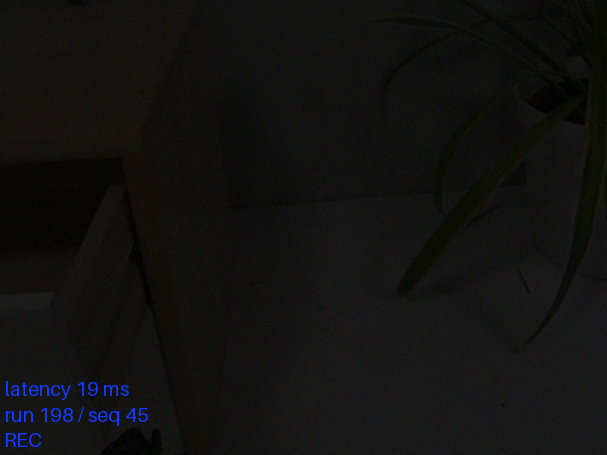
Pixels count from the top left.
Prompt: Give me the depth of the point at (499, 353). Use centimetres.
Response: 52.7

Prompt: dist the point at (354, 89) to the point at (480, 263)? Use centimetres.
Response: 18.5

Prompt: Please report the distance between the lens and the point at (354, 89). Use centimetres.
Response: 67.9

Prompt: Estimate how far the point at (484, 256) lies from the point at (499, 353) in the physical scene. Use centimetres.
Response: 12.6

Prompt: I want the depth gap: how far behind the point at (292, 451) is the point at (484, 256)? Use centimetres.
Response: 17.4

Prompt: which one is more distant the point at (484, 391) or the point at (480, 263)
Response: point at (480, 263)

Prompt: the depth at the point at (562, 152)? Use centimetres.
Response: 55.2

